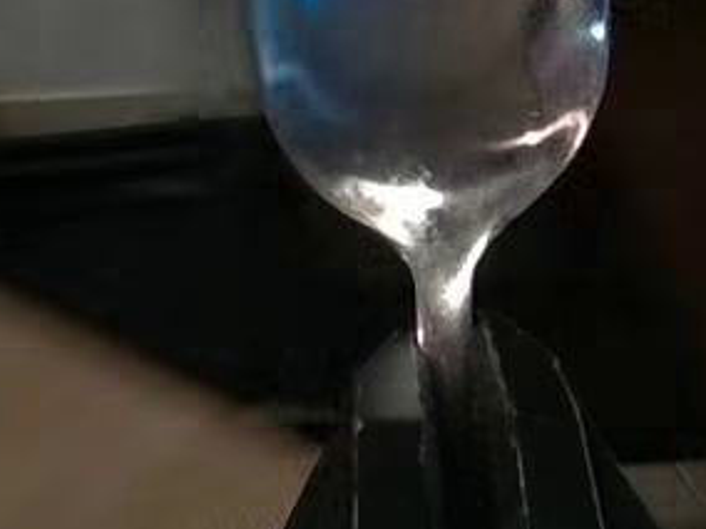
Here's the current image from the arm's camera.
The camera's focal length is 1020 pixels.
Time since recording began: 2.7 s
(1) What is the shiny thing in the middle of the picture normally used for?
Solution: It is a spoon, normally used for scooping, stirring or eating food.
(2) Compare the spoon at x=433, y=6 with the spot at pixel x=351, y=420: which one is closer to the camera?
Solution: spot at pixel x=351, y=420
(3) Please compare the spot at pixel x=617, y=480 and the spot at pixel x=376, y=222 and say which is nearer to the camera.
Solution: spot at pixel x=617, y=480
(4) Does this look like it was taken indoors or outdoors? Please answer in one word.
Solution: Indoors
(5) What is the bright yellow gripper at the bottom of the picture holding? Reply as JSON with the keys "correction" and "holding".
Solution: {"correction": "The gripper is black, not bright yellow.", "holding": "a spoon"}
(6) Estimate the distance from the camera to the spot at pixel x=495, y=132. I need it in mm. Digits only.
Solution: 114
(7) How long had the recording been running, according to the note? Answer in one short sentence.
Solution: The recording had been running for 2.7 seconds.
